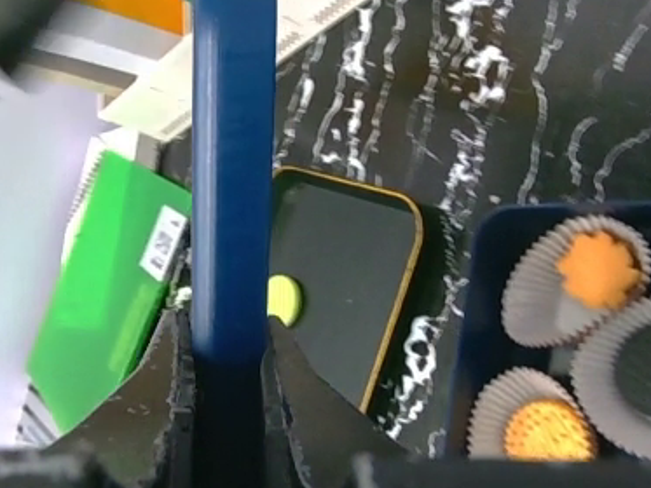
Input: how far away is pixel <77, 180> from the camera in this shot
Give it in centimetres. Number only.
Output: 89.0
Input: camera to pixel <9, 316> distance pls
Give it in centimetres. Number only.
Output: 86.5
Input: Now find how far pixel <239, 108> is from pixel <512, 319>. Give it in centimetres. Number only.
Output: 32.9
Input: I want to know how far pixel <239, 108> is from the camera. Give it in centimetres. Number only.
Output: 10.2
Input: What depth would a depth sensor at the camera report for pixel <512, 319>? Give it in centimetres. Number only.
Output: 40.3
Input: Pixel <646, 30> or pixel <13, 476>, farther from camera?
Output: pixel <646, 30>
